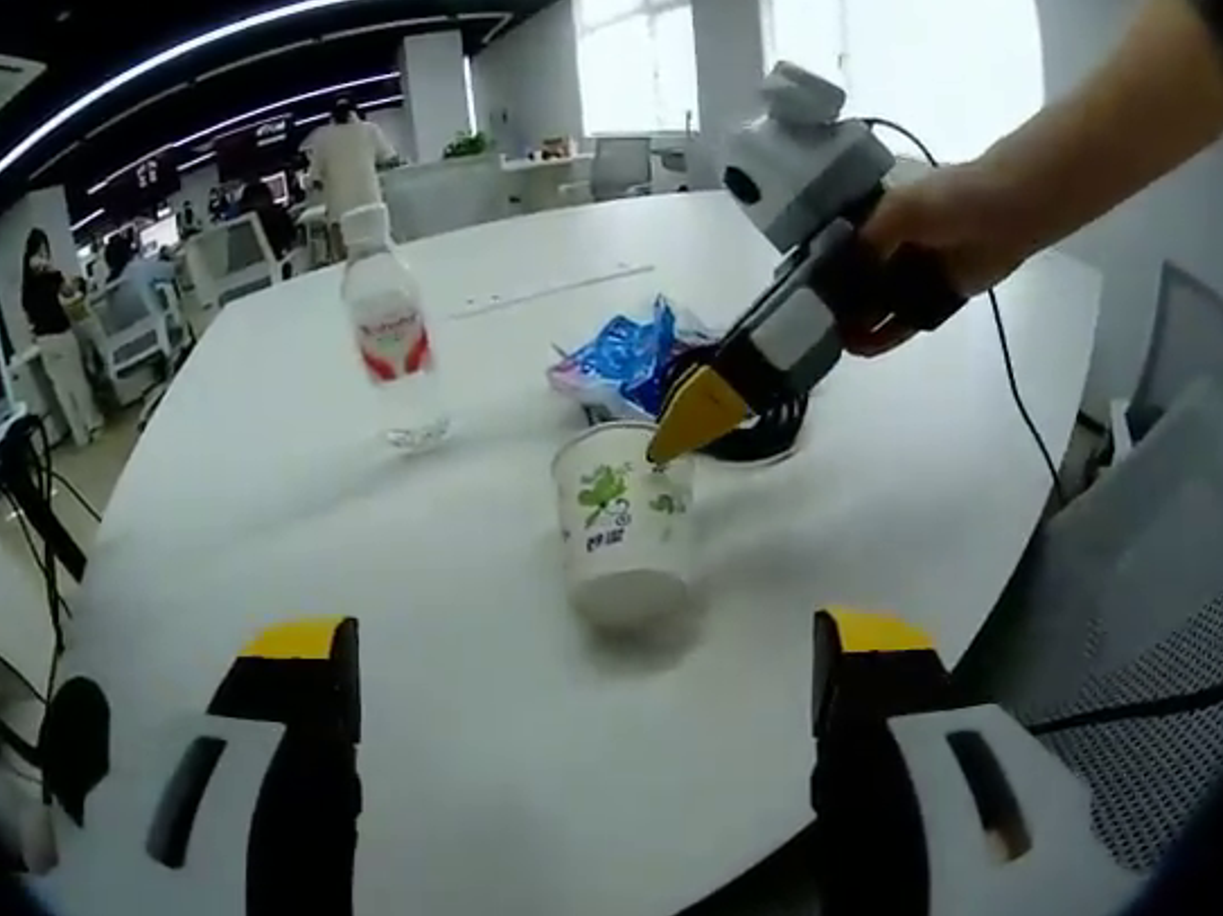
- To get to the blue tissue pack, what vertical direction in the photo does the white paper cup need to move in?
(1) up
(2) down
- (1) up
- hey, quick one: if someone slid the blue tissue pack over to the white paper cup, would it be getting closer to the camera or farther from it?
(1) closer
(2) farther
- (1) closer
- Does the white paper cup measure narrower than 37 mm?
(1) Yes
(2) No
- (2) No
